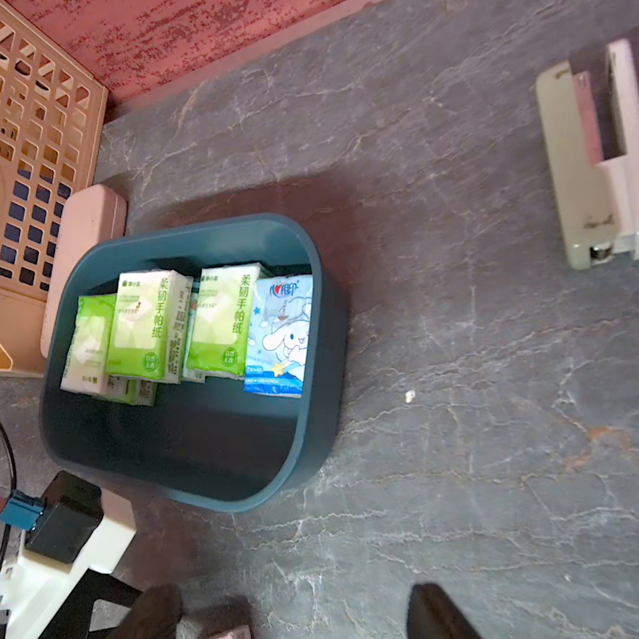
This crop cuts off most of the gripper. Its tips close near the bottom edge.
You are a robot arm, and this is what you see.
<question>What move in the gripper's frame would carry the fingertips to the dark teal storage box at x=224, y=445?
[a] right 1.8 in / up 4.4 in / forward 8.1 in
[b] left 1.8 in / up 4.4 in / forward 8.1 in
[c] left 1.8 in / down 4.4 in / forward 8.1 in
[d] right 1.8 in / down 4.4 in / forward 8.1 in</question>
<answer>[c]</answer>
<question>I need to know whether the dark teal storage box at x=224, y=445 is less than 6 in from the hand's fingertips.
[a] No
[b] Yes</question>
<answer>[a]</answer>
